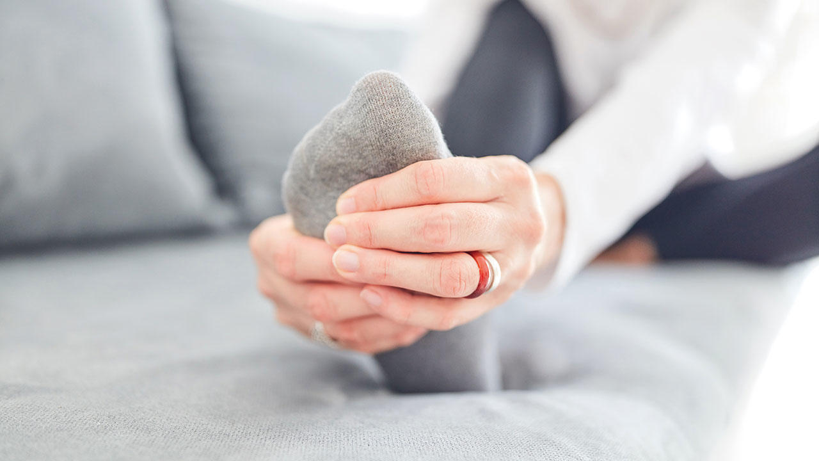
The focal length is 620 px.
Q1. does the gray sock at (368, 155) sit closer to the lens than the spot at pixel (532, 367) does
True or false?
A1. true

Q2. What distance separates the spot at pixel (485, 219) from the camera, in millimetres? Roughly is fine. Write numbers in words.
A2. three hundred millimetres

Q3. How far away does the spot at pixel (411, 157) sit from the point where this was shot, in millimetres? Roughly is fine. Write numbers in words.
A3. two hundred ninety-six millimetres

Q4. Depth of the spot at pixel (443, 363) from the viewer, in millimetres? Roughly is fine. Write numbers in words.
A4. three hundred sixty-one millimetres

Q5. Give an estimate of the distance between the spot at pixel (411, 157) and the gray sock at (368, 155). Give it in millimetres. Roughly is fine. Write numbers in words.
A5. twenty millimetres

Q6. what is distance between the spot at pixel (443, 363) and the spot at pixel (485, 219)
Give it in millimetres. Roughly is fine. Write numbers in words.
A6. one hundred four millimetres

